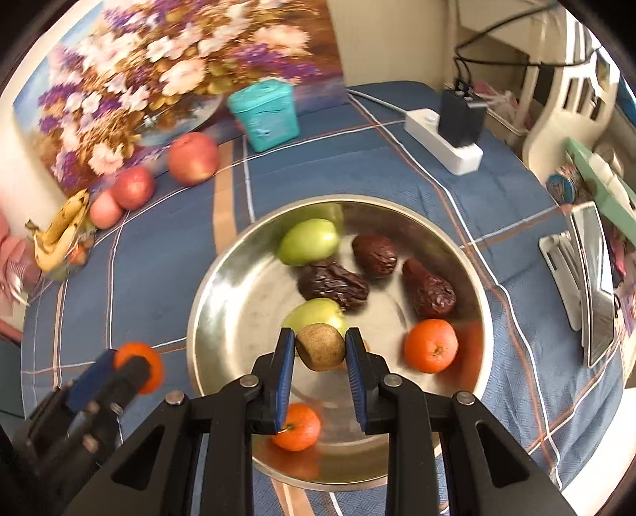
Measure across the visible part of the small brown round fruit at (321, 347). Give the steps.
Real span ≈ 2.3 cm
Edges: (312, 324), (329, 369)
Span in pixels = √((329 − 312)² + (369 − 324)²) = 48 px
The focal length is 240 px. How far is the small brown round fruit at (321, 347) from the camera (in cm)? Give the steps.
Depth = focal length × real span ÷ span in pixels = 240 × 2.3 ÷ 48 = 11.5 cm
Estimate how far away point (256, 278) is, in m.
0.212
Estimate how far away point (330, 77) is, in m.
0.290
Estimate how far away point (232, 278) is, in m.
0.201
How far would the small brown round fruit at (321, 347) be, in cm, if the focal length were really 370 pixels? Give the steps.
Depth = focal length × real span ÷ span in pixels = 370 × 2.3 ÷ 48 = 17.7 cm
